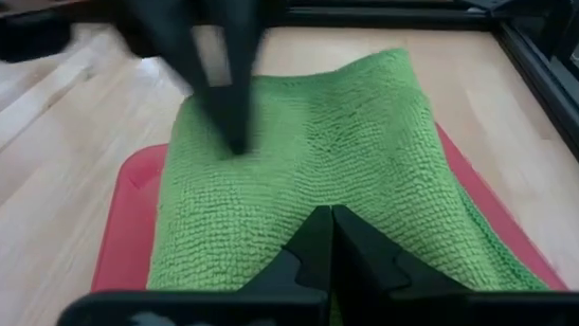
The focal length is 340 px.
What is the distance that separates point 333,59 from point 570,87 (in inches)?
9.22

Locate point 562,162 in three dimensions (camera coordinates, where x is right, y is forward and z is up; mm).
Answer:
(220, 270, 0)

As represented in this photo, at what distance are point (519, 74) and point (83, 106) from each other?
0.47 metres

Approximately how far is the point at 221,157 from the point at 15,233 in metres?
0.22

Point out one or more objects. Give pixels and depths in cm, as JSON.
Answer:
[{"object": "bright green towel", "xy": [305, 181], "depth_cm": 11.6}]

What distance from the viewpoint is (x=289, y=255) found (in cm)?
7.1

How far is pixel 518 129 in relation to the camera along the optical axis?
11.85 inches

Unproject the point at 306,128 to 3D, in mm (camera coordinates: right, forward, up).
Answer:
(7, 132, 13)

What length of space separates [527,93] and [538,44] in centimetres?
14.9

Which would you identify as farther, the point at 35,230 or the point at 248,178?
the point at 35,230

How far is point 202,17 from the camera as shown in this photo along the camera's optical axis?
125 mm

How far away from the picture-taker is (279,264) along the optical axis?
67mm

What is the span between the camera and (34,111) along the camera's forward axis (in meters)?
0.35

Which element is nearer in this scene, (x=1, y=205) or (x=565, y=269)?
(x=565, y=269)

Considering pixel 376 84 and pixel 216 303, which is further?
pixel 376 84

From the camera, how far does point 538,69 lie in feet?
1.11

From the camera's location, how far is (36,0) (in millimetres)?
133

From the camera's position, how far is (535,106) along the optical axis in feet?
1.07
